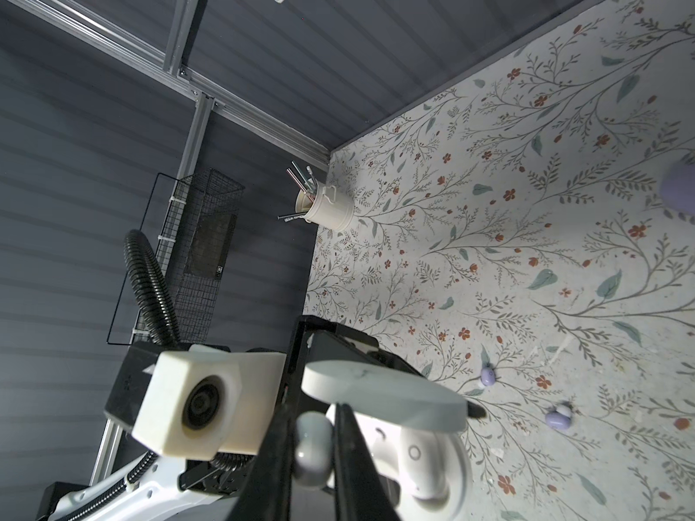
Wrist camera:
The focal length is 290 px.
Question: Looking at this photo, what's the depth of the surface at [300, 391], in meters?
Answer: Somewhere near 0.156 m.

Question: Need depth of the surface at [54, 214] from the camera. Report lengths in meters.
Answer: Close to 0.503 m.

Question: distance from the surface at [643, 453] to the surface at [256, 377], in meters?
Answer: It comes to 0.371 m.

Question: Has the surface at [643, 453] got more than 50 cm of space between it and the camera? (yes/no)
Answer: No

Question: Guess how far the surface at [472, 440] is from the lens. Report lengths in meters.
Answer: It's 0.412 m away.

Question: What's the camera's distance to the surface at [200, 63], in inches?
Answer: Maybe 25.1 in.

